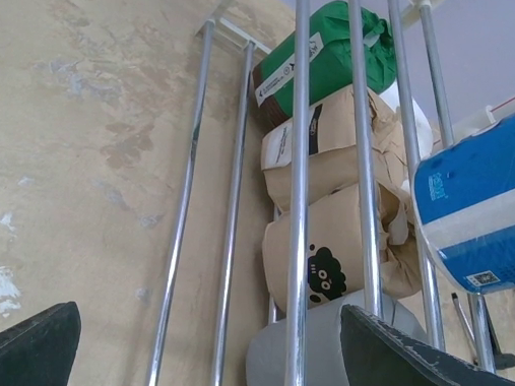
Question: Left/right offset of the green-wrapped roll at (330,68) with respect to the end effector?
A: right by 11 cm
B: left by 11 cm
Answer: A

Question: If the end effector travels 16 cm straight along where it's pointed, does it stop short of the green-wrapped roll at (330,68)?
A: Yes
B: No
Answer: A

